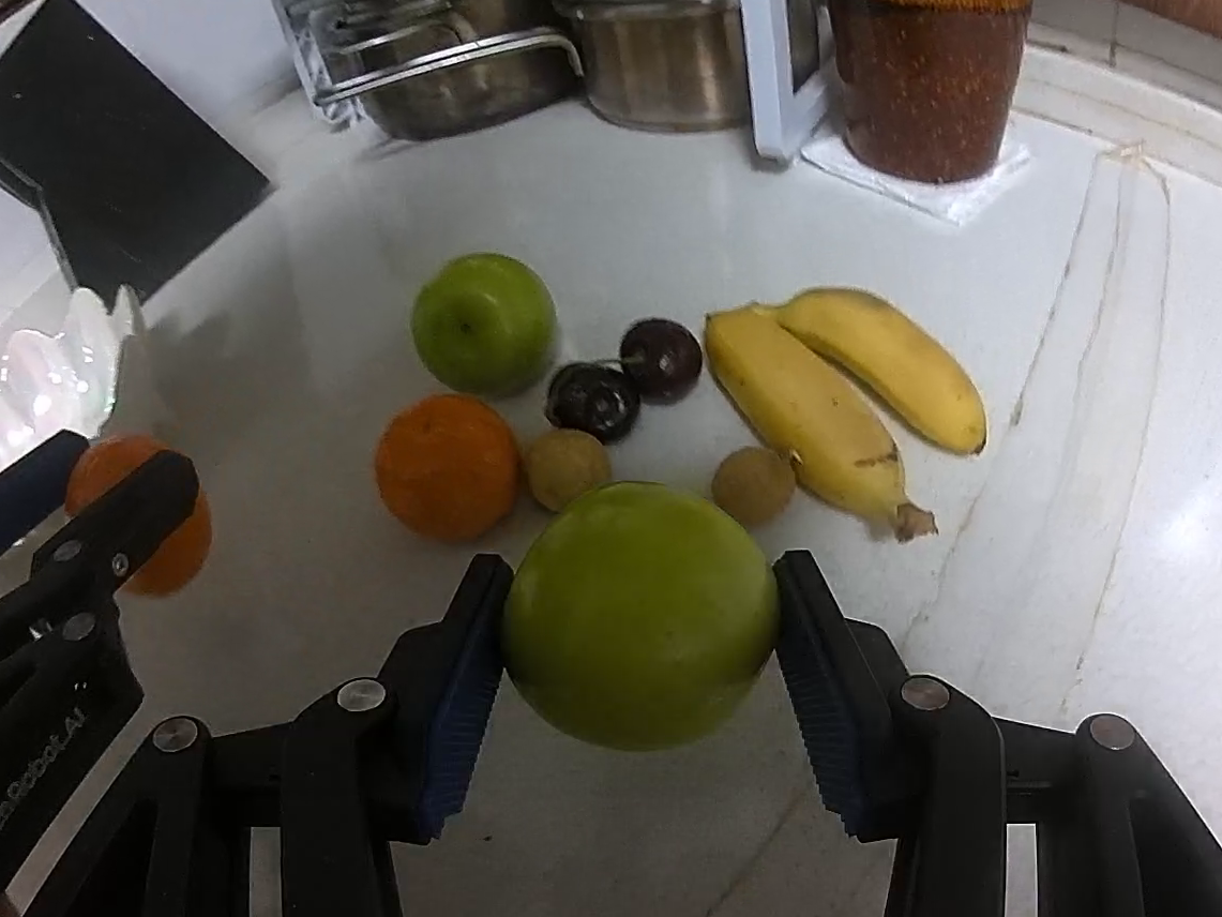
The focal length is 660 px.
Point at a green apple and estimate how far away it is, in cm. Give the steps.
Position in the image: (484, 312)
Endpoints: (411, 325), (555, 325)
Apparent size = 555 - 411 = 144 px
Real size: about 5.0 cm
Distance = focal length * real size / apparent size = 660 * 5.0 / 144 = 22.9 cm
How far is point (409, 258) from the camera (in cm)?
32.2
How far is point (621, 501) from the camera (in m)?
0.106
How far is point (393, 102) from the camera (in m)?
0.407
